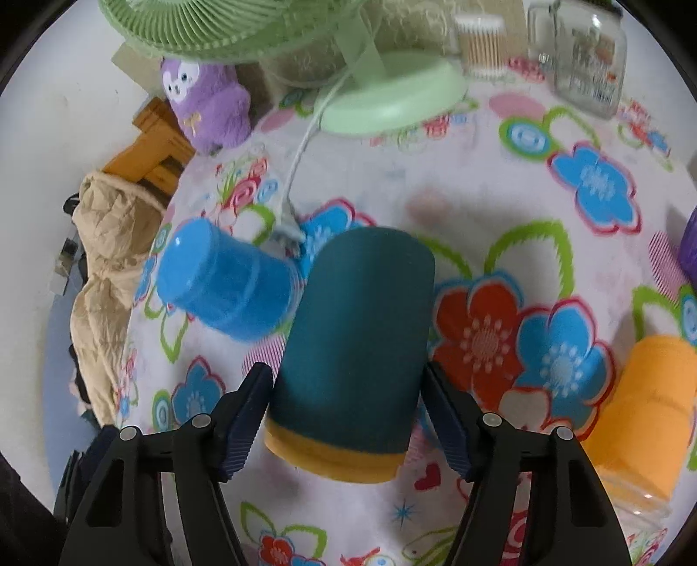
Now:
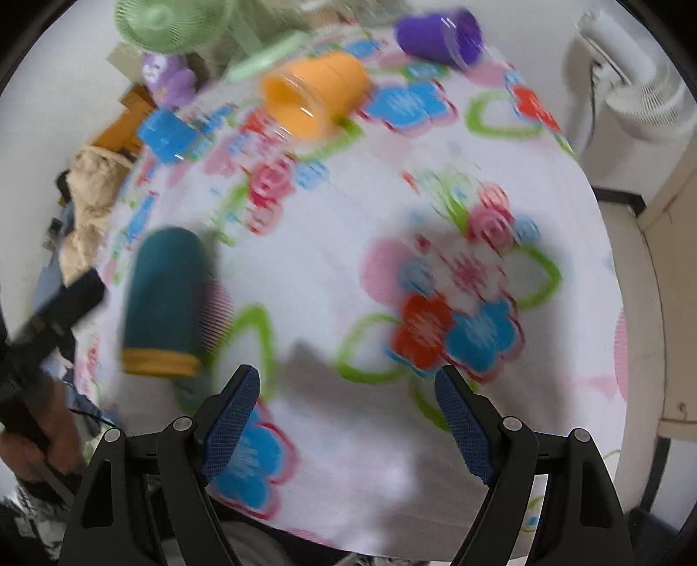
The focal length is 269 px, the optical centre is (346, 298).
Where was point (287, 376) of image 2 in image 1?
out of view
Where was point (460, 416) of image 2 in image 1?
on the gripper
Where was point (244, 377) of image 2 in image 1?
on the gripper
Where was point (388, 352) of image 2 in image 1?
out of view
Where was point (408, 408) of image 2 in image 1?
out of view
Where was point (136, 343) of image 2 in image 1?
moved
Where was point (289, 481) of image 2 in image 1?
out of view
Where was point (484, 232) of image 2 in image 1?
out of view
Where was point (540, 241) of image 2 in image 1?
out of view
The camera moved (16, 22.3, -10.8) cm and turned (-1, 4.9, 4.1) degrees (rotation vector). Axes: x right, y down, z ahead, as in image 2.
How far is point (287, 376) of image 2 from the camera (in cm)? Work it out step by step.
In image 1: out of view, so can't triangulate
Depth ≈ 14.9 cm
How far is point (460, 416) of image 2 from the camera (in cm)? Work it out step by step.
In image 1: it moves with the camera, so can't triangulate
Depth ≈ 8.5 cm
